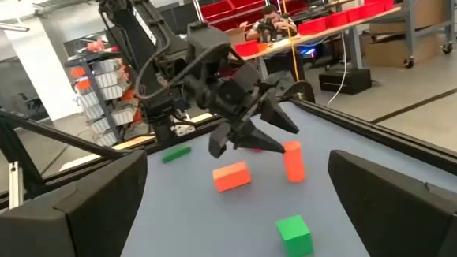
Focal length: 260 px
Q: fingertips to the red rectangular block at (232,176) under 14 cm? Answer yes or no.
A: no
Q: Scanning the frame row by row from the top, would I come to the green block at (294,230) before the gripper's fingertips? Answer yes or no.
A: no
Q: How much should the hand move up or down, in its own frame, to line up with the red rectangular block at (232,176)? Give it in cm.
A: down: 19.3 cm
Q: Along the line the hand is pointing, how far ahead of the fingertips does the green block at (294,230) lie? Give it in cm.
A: 12.7 cm
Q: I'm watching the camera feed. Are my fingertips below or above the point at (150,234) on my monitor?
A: above
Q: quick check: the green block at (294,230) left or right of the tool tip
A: right
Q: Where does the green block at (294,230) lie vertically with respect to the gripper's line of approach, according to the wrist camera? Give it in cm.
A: down: 16.6 cm
